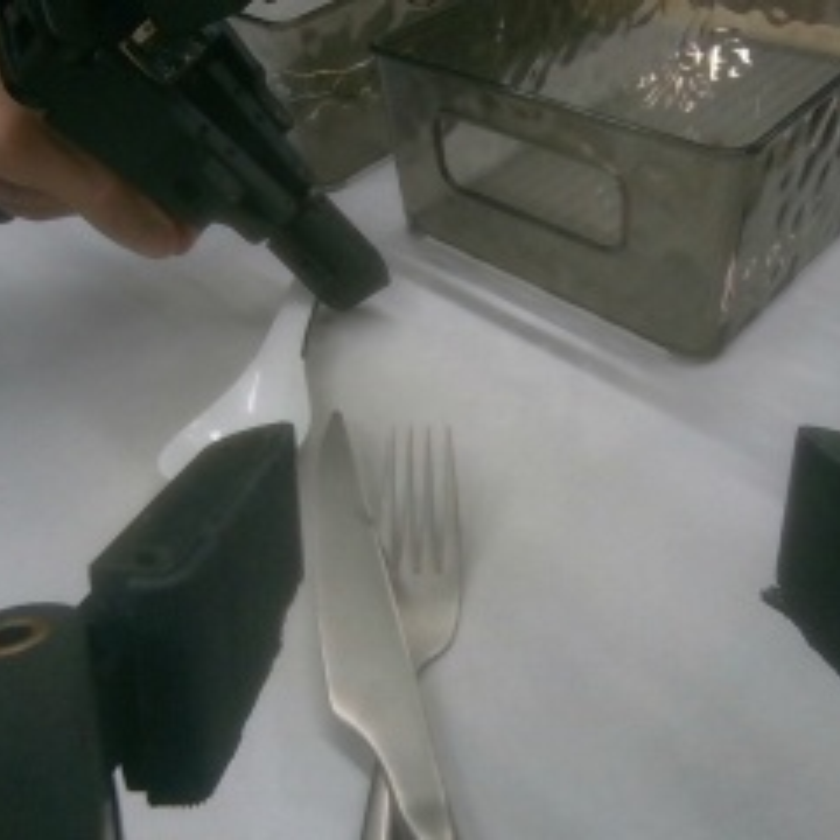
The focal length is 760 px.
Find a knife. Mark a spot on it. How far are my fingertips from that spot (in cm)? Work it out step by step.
Where the fingertips would meet: pixel (531, 465), depth ≈ 11.2 cm
Knife: pixel (365, 659), depth ≈ 18.2 cm
Ahead = object depth - fingertip depth = 18.2 - 11.2 = 7.0 cm
Right of the fingertips ≈ -3.4 cm
Down from the fingertips ≈ 5.1 cm
Straight-line distance = √(ahead² + right² + down²) = √(7.0² + (-3.4)² + 5.1²) = 9.3 cm
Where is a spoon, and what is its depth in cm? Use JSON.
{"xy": [264, 400], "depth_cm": 25.1}
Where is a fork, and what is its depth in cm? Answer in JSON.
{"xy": [418, 519], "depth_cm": 22.1}
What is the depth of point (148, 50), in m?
0.214
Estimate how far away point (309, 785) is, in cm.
17.2
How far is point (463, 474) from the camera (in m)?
0.232
